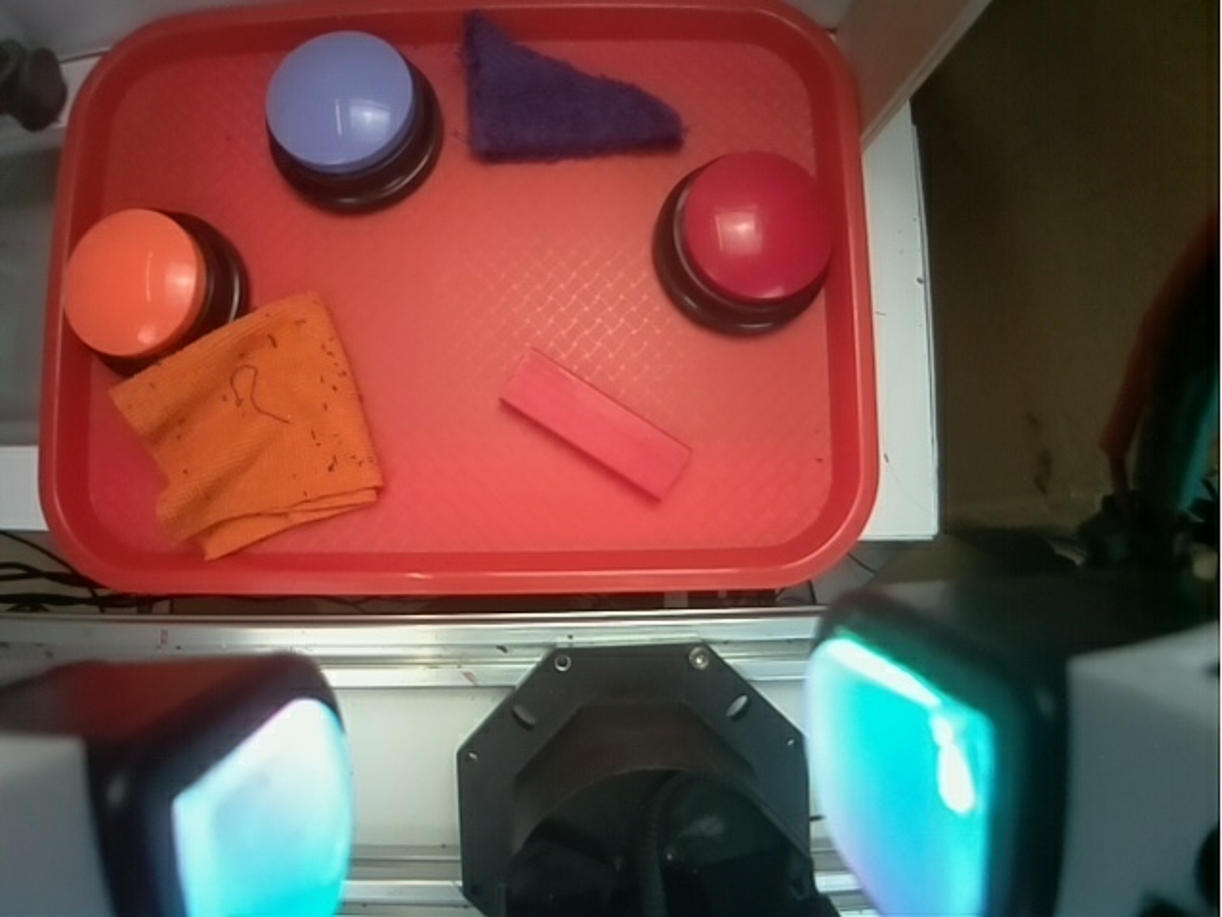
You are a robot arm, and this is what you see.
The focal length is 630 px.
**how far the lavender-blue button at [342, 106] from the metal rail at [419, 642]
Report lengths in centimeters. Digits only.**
23.8

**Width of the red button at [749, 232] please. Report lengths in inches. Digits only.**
2.9

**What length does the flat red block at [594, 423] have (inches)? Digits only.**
3.5

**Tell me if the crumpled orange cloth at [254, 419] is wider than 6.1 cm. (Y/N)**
Y.

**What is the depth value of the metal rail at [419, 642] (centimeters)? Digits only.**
27.4

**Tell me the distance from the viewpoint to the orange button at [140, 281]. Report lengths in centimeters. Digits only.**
26.0

